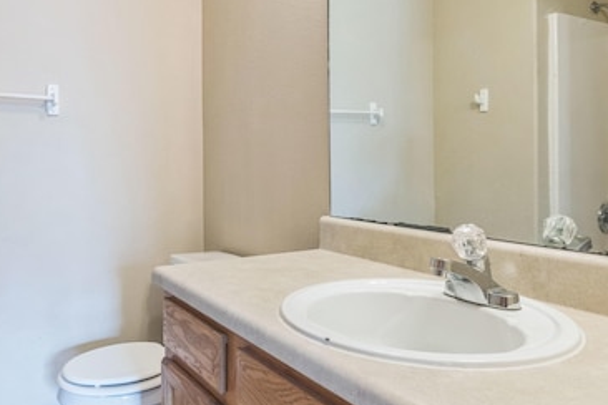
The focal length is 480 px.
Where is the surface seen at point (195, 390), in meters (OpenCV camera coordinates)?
(-0.24, 0.40, 1.05)

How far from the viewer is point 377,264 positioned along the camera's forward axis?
1.29m

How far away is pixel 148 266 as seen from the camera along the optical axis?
208 cm

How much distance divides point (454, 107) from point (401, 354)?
0.73 meters

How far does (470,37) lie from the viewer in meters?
1.16

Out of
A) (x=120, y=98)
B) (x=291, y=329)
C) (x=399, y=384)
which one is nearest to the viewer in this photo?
(x=399, y=384)

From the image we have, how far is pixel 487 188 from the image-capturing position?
45.1 inches

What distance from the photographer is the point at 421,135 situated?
1305mm

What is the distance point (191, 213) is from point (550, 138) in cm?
154

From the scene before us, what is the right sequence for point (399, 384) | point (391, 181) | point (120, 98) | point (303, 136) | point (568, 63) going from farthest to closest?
point (120, 98)
point (303, 136)
point (391, 181)
point (568, 63)
point (399, 384)

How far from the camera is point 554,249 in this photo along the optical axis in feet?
3.21

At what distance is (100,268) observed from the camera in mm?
1949

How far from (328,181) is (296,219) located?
20 centimetres

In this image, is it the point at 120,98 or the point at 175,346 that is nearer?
the point at 175,346

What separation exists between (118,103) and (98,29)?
312 mm

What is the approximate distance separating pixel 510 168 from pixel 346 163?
1.63 feet

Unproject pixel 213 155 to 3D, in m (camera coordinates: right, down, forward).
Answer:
(-0.41, -0.21, 2.10)

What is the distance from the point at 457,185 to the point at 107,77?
144cm

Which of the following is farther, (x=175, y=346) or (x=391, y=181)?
(x=391, y=181)

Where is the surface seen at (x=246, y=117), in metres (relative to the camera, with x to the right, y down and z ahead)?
(-0.23, -0.34, 1.86)

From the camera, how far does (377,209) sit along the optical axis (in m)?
1.39

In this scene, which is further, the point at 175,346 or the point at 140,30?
the point at 140,30

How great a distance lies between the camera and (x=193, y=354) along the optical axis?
1.05m
